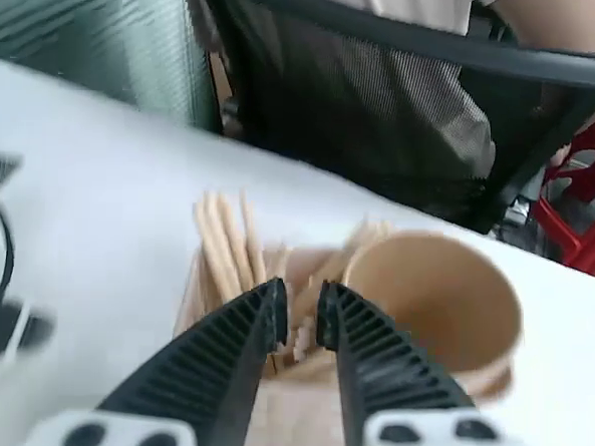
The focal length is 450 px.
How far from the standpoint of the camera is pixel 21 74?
56.9cm

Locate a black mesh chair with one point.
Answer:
(378, 107)

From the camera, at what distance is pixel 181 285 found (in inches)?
15.04

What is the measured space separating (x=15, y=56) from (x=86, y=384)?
2.461 ft

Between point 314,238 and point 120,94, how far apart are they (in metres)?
0.864

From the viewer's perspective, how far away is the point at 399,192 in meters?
0.647

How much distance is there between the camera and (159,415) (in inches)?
3.21

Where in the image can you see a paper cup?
[433,298]

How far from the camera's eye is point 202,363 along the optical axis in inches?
3.82

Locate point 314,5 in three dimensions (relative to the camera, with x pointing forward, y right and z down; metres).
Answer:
(0.406, 0.015, -0.196)

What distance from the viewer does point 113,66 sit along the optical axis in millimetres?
1053

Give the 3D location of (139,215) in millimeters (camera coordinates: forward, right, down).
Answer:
(428, -147, -7)

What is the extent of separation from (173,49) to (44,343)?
104.0cm

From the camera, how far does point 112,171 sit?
1.526 feet

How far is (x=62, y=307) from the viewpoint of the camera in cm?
36.4

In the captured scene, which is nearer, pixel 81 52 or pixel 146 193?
pixel 146 193

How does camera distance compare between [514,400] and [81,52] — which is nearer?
[514,400]

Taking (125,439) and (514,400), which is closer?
(125,439)

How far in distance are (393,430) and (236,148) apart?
1.473 ft
